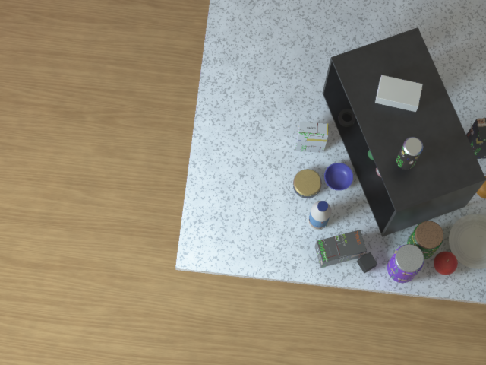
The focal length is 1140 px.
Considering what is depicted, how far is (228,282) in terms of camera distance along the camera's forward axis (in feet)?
13.55

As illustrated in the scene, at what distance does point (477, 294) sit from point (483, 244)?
0.502 ft

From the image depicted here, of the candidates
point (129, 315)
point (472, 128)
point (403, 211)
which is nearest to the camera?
point (403, 211)

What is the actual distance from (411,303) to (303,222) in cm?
88.1

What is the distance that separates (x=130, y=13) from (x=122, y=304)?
1.14 m

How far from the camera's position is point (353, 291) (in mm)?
4129

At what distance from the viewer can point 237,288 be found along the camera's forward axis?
162.35 inches

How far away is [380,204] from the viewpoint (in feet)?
11.26

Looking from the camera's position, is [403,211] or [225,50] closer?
[403,211]

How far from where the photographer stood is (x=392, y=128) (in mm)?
3204

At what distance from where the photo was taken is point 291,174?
11.353 ft

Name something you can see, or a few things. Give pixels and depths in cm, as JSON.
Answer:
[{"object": "jar", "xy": [427, 237], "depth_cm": 326.6}, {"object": "cube", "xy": [367, 262], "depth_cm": 334.6}]

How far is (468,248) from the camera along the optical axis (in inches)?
133.95

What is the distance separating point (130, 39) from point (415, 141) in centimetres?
166.5

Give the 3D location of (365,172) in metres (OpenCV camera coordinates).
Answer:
(0.371, -0.029, 3.458)

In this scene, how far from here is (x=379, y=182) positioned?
135.82 inches

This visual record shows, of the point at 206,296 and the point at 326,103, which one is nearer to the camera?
the point at 326,103

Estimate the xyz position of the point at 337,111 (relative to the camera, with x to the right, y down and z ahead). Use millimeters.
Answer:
(290, -218, 3512)
